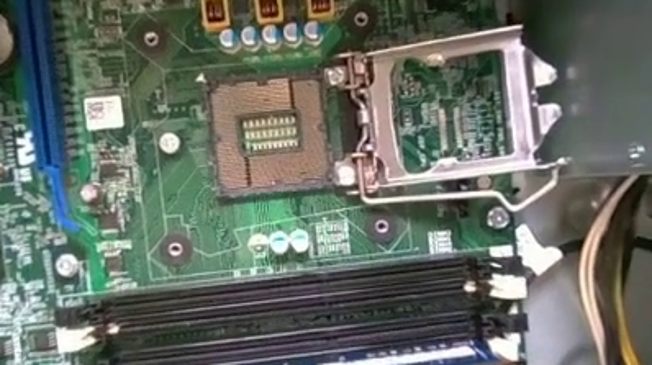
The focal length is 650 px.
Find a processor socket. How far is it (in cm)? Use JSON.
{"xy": [266, 135], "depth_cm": 23.0}
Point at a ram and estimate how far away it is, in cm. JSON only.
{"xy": [313, 362], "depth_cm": 22.5}
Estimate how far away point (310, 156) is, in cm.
23.2
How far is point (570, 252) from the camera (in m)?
0.247
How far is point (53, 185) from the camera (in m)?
0.216
